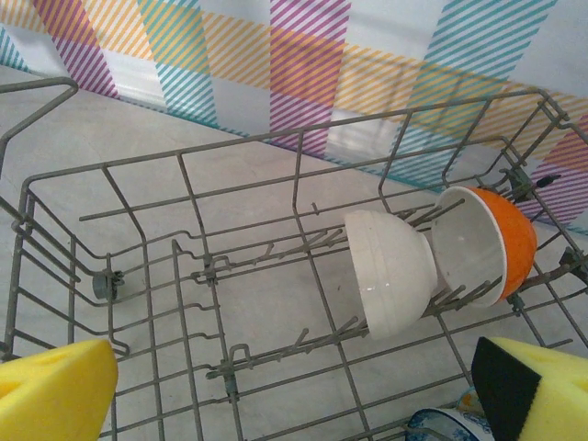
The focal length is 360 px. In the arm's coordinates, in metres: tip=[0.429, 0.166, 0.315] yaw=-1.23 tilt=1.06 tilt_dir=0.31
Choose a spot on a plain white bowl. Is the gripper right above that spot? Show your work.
Plain white bowl: at (390, 271)
Where the gripper would land: (274, 437)
Gap right in the picture ≈ 0.085 m
Gap up in the picture ≈ 0.102 m
Picture right, in the arm's axes = (cos(yaw), sin(yaw)) = (cos(-1.23), sin(-1.23)) = (0.334, -0.942)
Picture up, in the arm's axes = (-sin(yaw), cos(yaw)) = (0.942, 0.334)
Move = gap right × picture right + gap up × picture up = 0.085 × (0.334, -0.942) + 0.102 × (0.942, 0.334) = (0.124, -0.046) m
Target = tip + move = (0.429, 0.166) + (0.124, -0.046) = (0.553, 0.120) m
Length of the move = √(0.124² + (-0.046)²) = 0.132 m
Lined up (within 0.02 m)? 0.132 ≥ 0.02, so no
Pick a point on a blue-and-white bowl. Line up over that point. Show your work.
Blue-and-white bowl: at (450, 427)
Where the gripper would land: (274, 437)
Gap right in the picture ≈ 0.131 m
Gap up in the picture ≈ 0.001 m
Picture right, in the arm's axes = (cos(yaw), sin(yaw)) = (cos(-1.23), sin(-1.23)) = (0.334, -0.942)
Picture up, in the arm's axes = (-sin(yaw), cos(yaw)) = (0.942, 0.334)
Move = gap right × picture right + gap up × picture up = 0.131 × (0.334, -0.942) + 0.001 × (0.942, 0.334) = (0.045, -0.123) m
Target = tip + move = (0.429, 0.166) + (0.045, -0.123) = (0.474, 0.043) m
Length of the move = √(0.045² + (-0.123)²) = 0.131 m
Lined up before moving (within 0.02 m)? 0.131 ≥ 0.02, so no
